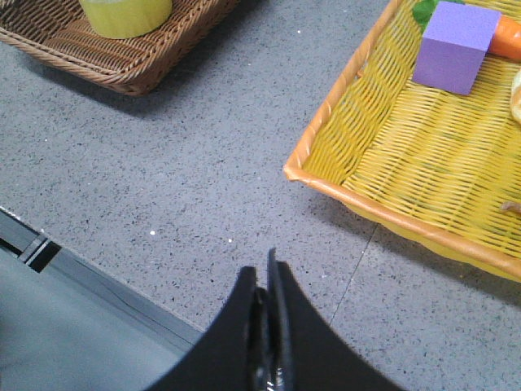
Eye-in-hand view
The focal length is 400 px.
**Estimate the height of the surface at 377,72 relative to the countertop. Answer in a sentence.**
Its height is 4.1 cm.

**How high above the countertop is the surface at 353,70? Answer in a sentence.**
Its height is 6.2 cm.

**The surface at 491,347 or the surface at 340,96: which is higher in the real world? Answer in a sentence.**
The surface at 340,96 is higher.

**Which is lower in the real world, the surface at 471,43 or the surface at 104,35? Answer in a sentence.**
It's the surface at 104,35.

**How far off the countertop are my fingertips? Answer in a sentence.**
I'd estimate 21.1 cm.

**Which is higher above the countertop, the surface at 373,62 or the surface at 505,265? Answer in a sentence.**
It's the surface at 505,265.

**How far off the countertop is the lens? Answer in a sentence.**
The camera is at 32.5 cm.

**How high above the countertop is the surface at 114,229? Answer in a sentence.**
It's 0.0 cm up.

